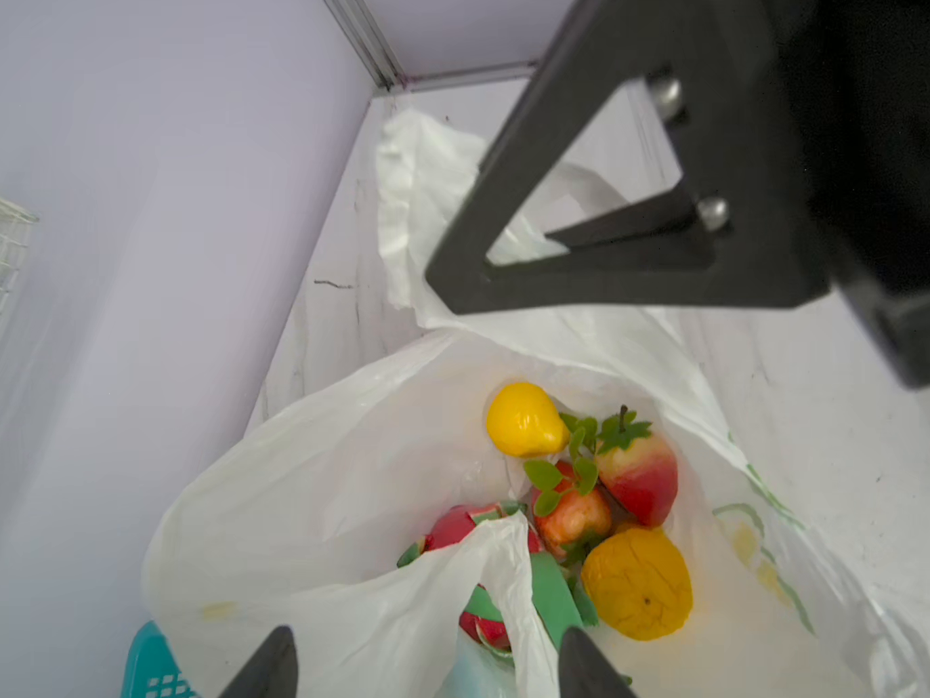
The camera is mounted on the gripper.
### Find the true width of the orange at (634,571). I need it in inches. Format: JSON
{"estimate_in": 2.4}

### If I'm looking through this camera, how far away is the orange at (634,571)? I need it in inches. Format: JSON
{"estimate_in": 11.1}

